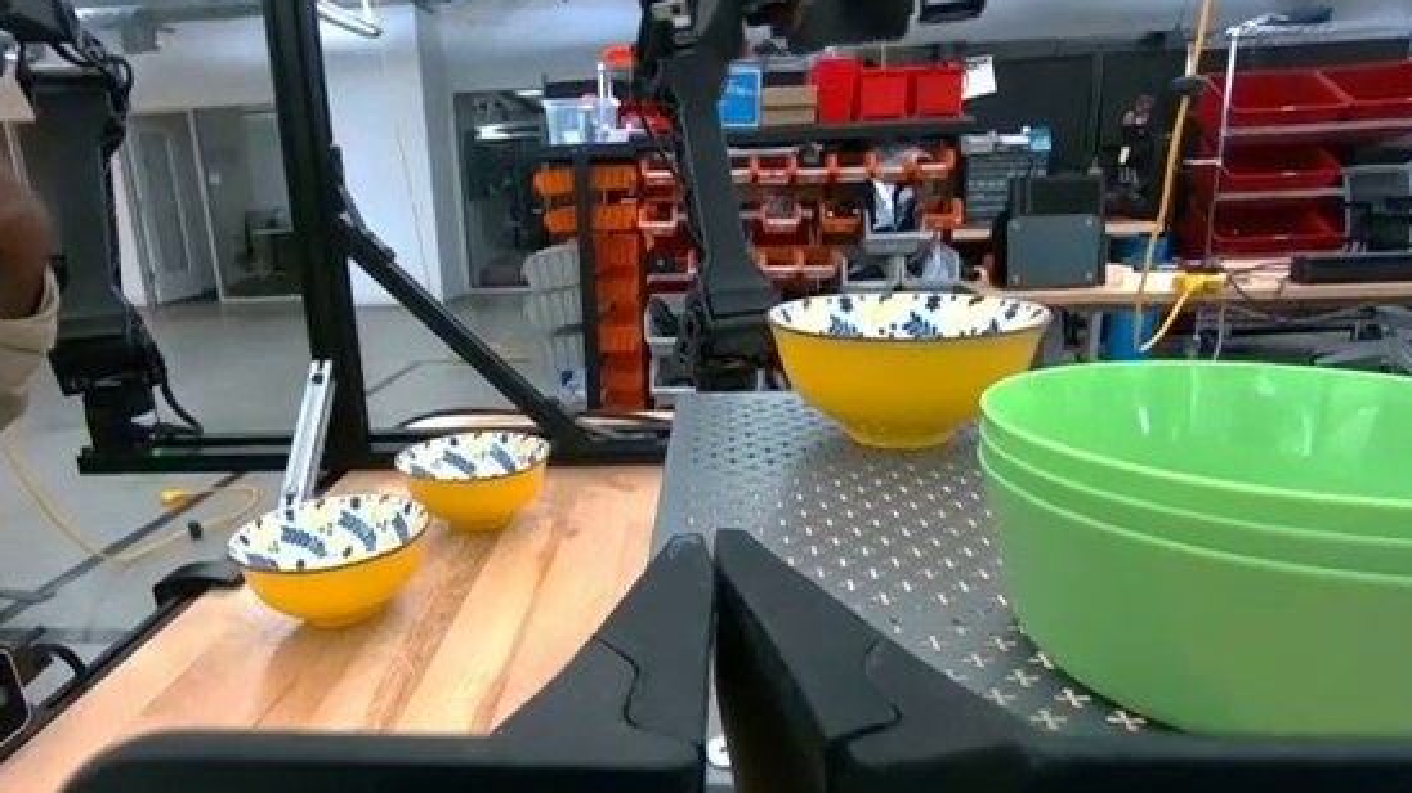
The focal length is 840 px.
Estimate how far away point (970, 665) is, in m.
0.206
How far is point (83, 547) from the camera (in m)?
2.766
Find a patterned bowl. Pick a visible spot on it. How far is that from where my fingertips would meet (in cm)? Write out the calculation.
Where the fingertips would meet: pixel (700, 563), depth ≈ 10.9 cm
Patterned bowl: pixel (475, 472), depth ≈ 68.6 cm
Ahead = object depth - fingertip depth = 68.6 - 10.9 = 57.7 cm
Right of the fingertips ≈ -12.9 cm
Down from the fingertips ≈ 2.3 cm
Distance = √(ahead² + right² + down²) = √(57.7² + (-12.9)² + 2.3²) = 59.2 cm
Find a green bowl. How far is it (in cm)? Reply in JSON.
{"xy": [1243, 647], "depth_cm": 15.8}
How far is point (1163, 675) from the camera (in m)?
0.171
